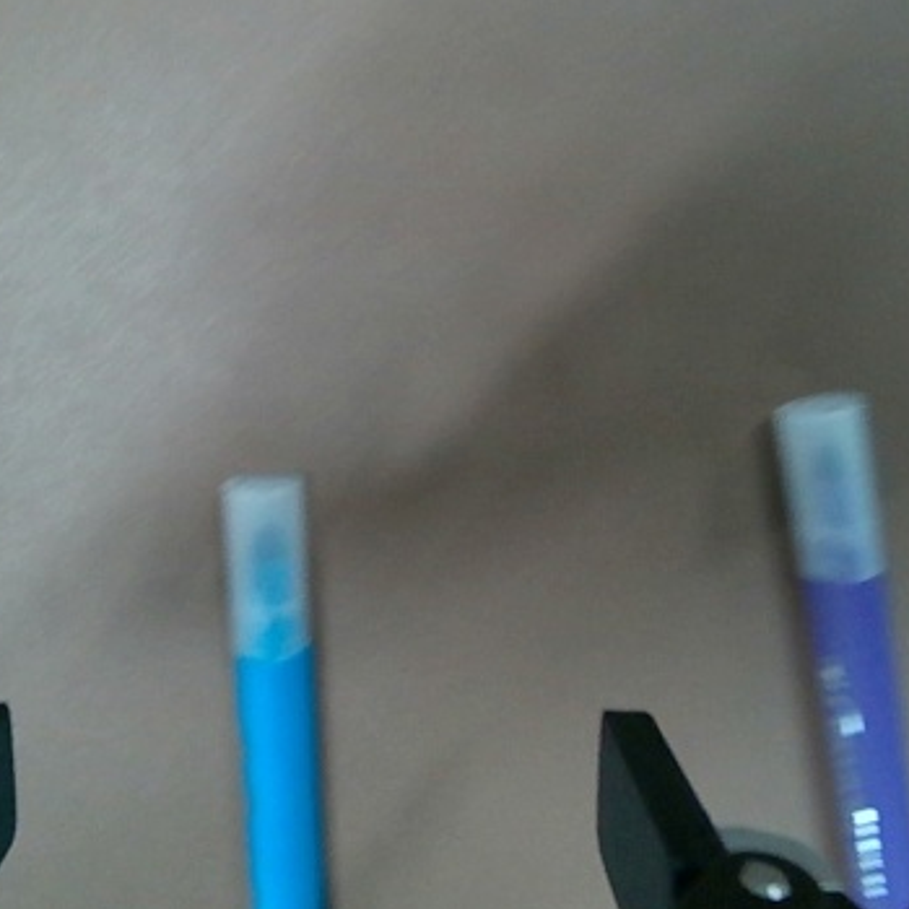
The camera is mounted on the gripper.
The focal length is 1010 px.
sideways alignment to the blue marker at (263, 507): Left by 1.3 centimeters.
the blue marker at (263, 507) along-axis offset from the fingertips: 4.2 centimeters.
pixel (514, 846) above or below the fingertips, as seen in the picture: Below.
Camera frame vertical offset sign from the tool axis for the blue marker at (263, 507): Up.
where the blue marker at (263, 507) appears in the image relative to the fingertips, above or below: Above.
